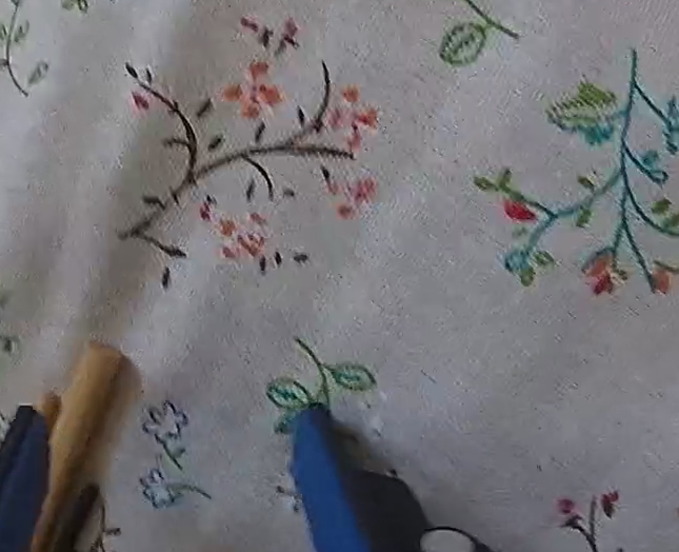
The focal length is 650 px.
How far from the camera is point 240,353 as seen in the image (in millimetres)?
127

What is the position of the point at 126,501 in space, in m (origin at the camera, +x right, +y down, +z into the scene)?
(-0.046, 0.051, 0.134)

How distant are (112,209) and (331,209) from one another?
0.153ft

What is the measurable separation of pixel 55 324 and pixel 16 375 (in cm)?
1.8

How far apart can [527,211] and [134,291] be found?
0.264ft

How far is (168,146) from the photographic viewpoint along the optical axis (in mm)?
126

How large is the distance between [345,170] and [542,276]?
0.04 meters

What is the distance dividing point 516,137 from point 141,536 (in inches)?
4.51

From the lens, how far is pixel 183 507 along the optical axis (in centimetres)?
13.1

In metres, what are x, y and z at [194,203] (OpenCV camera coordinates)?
(-0.029, -0.015, 0.127)

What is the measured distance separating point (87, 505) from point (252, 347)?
0.06m

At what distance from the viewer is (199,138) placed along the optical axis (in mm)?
125

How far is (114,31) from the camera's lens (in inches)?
4.97

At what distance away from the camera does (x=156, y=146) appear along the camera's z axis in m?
0.13

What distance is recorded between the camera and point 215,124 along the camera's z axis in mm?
125

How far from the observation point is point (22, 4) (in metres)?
0.13

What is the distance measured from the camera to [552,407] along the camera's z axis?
0.376 ft

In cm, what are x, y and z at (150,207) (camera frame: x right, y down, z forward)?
(-3.9, -1.4, 12.8)
